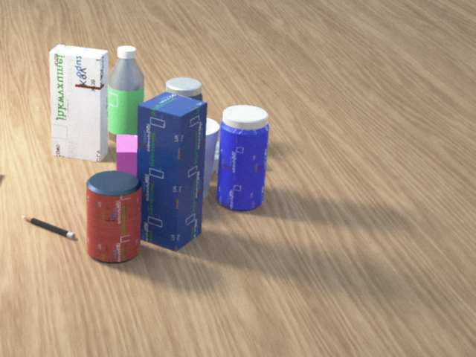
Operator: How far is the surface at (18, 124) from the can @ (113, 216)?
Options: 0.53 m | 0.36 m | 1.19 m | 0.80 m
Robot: 0.53 m
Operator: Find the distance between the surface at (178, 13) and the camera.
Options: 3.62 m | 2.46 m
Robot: 2.46 m
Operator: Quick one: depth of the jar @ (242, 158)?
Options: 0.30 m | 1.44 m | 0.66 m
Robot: 1.44 m
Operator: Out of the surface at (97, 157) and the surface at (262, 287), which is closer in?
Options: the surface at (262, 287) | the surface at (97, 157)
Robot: the surface at (262, 287)
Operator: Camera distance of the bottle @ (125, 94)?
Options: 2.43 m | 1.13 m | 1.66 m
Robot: 1.66 m
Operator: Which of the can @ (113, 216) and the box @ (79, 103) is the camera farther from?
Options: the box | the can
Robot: the box
